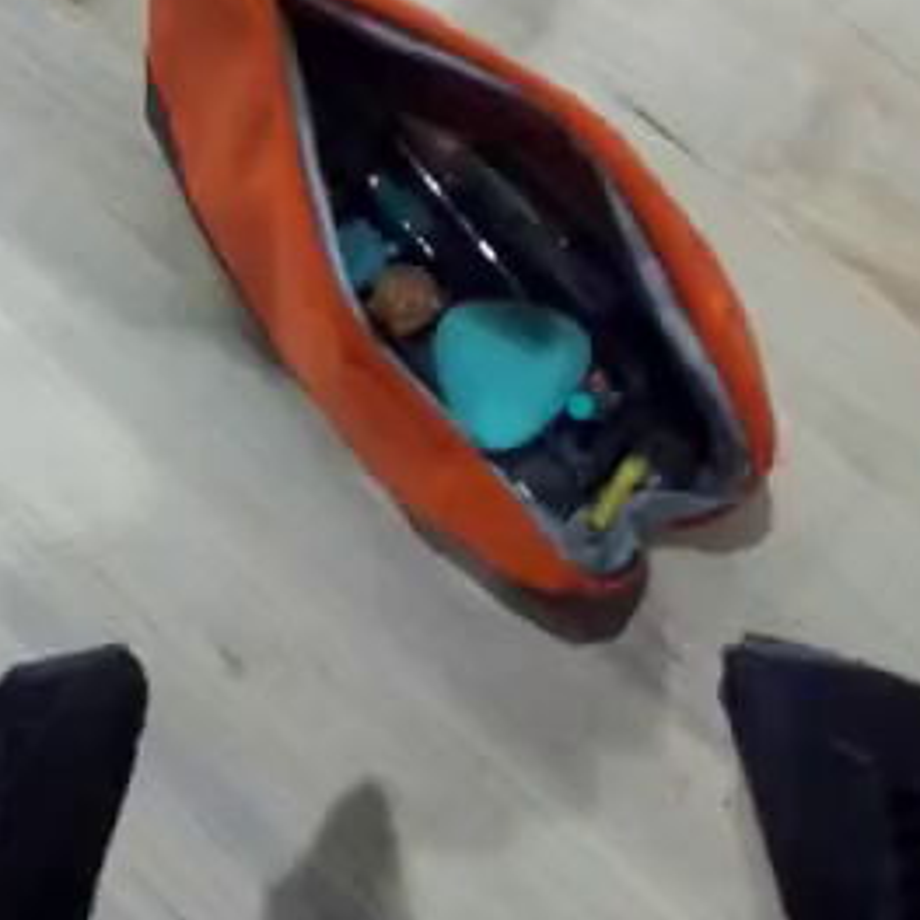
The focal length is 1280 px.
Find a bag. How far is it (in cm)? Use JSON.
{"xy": [460, 250], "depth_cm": 35.9}
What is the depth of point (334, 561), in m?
0.380
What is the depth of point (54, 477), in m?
0.394
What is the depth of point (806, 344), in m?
0.380
